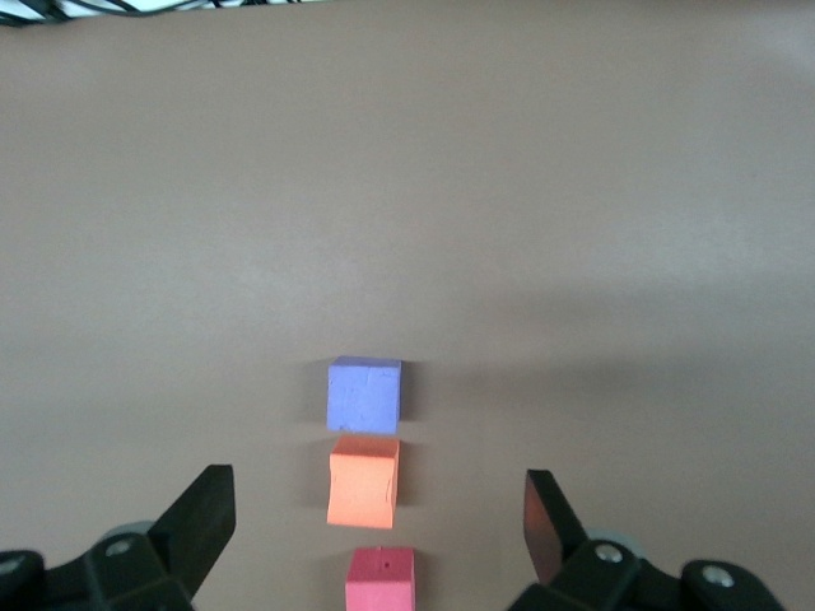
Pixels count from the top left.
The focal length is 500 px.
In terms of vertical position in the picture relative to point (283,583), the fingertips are further up.
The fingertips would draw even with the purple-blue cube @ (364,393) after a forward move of 26.8 centimeters.
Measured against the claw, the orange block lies left.
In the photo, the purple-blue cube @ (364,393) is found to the left of the gripper.
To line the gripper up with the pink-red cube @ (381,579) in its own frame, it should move 1.8 centimeters left and 20.8 centimeters down.
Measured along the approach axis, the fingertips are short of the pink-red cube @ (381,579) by 26.7 centimeters.
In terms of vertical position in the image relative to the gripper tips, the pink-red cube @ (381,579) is further down.
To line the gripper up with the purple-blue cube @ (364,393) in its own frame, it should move 3.1 centimeters left and 3.4 centimeters down.
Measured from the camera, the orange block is 43.5 centimeters away.
